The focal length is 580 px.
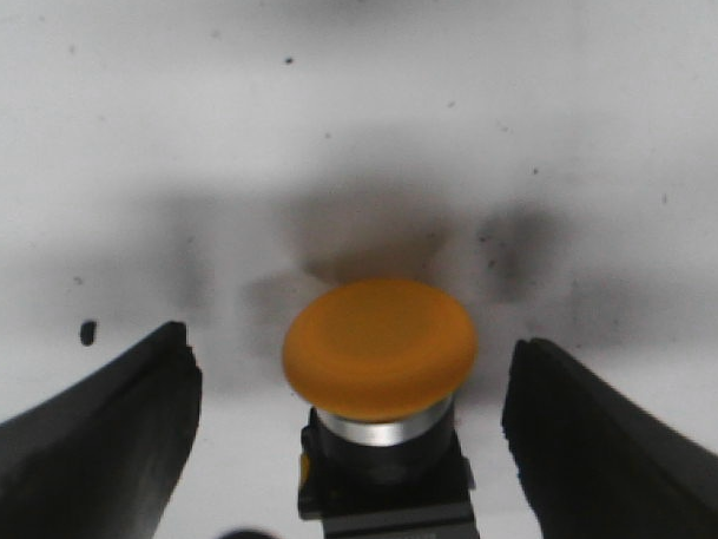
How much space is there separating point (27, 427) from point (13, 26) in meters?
0.07

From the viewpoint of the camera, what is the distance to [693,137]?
11.5cm

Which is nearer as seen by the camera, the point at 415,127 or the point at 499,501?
the point at 415,127

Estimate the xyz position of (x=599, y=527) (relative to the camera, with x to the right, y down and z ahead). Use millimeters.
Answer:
(32, 34, 78)

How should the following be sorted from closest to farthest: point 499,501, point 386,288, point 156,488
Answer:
1. point 156,488
2. point 386,288
3. point 499,501

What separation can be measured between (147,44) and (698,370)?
0.14 metres

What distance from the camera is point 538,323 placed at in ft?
0.43

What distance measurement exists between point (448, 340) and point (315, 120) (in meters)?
0.05

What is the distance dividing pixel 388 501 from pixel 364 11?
3.54 inches

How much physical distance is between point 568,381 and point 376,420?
0.03 meters

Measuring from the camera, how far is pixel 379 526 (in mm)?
111

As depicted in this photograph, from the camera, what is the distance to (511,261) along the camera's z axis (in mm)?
124

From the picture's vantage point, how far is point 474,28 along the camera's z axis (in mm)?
105

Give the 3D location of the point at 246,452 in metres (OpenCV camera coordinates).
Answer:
(-0.027, 0.043, 0.141)

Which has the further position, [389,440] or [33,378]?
[33,378]

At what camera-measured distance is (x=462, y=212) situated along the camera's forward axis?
119 millimetres

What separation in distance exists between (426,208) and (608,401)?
0.173ft

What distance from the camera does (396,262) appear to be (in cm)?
12.3

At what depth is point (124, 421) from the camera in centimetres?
8.6

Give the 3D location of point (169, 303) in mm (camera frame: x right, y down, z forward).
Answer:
(-40, 7, 124)

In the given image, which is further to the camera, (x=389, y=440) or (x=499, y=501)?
(x=499, y=501)

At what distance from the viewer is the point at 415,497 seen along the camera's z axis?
11.0cm

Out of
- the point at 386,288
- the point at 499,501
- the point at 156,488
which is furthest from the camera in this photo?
the point at 499,501
